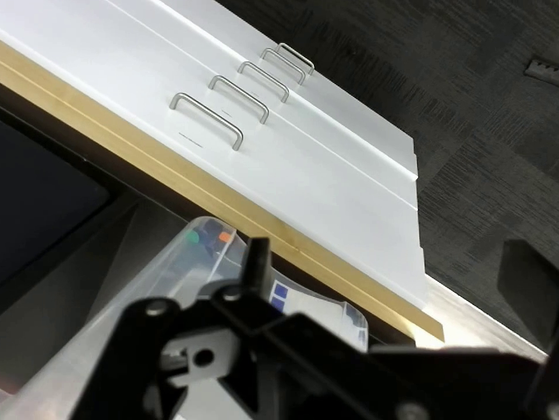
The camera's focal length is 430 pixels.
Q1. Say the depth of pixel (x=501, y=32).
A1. 43.7 inches

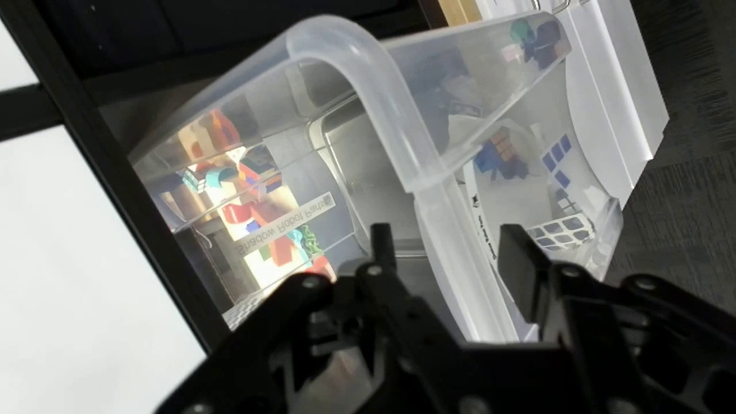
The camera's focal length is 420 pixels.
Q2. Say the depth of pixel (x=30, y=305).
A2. 8.0 inches

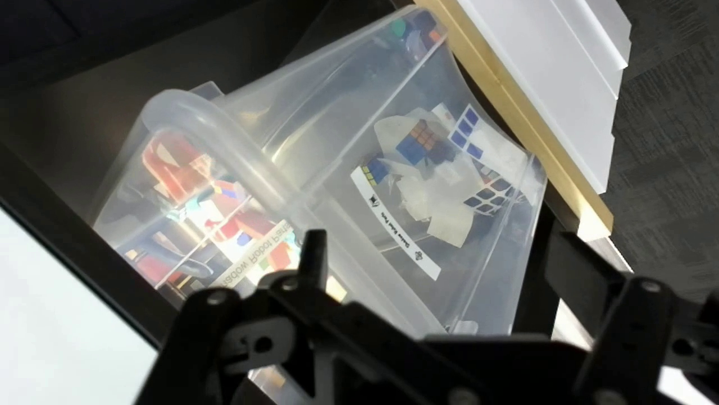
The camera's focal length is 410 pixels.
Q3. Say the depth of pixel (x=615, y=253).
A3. 57.6 inches

